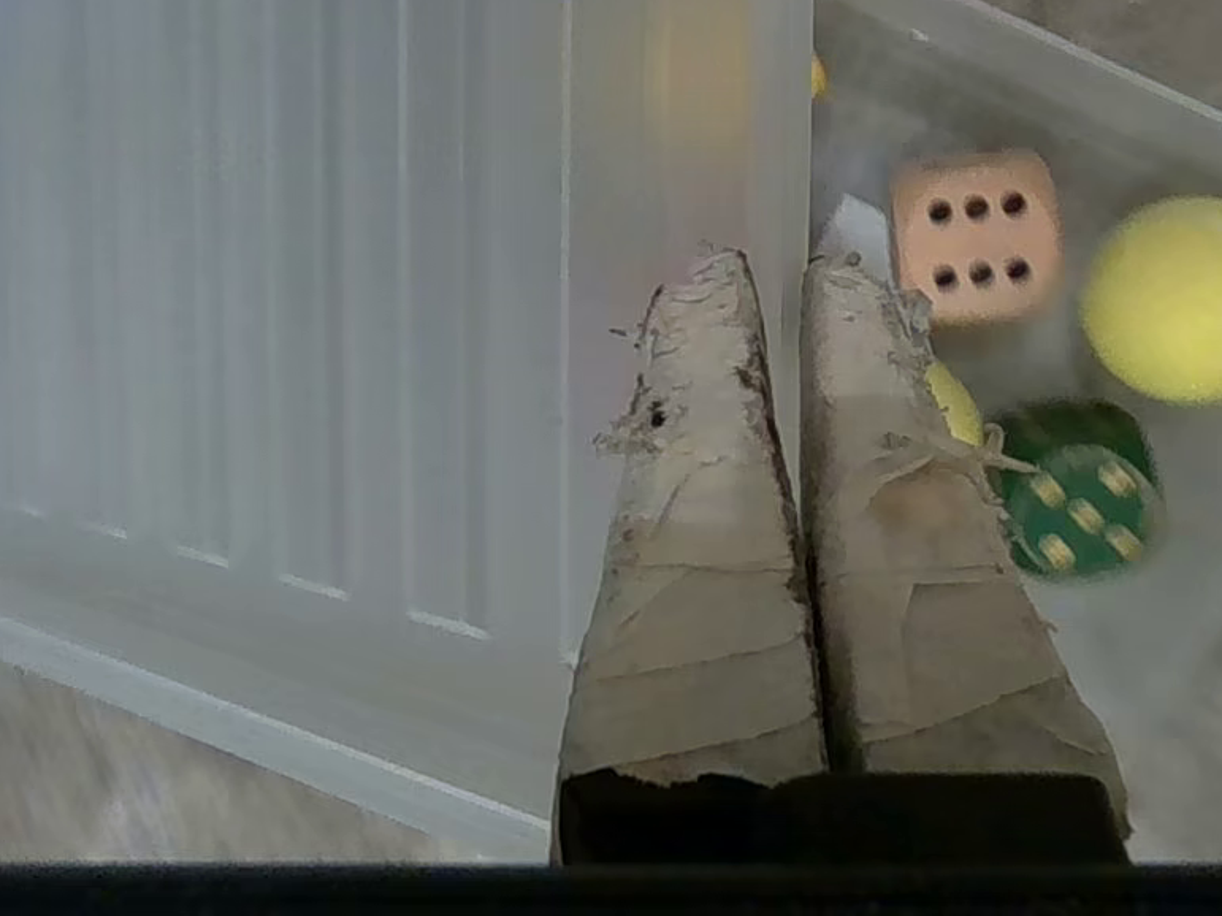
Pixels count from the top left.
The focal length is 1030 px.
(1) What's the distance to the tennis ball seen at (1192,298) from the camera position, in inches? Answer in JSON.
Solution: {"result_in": 12.5}
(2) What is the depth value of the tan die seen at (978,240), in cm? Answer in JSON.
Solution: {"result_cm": 32.6}
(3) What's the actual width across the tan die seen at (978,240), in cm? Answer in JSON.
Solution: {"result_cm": 5.2}
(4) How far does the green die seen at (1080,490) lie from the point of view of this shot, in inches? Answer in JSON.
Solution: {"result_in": 13.4}
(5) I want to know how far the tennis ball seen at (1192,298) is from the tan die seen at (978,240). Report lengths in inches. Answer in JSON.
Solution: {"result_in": 2.7}
